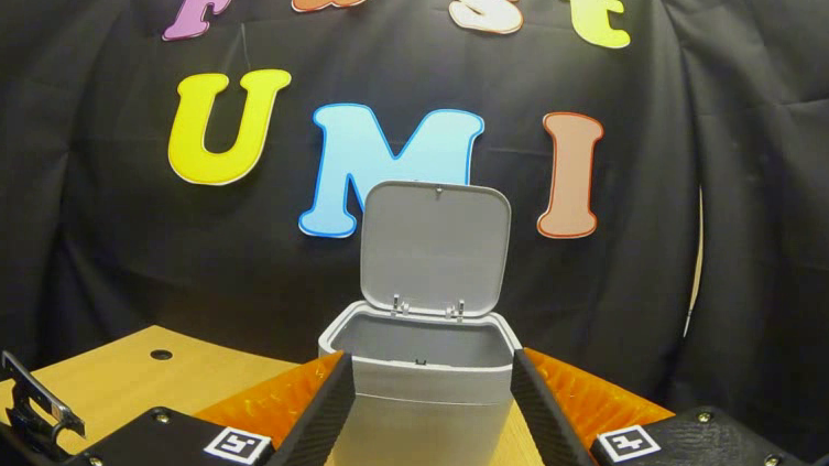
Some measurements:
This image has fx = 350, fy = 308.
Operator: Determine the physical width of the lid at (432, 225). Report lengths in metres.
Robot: 0.191
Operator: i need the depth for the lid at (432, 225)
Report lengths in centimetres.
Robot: 44.8
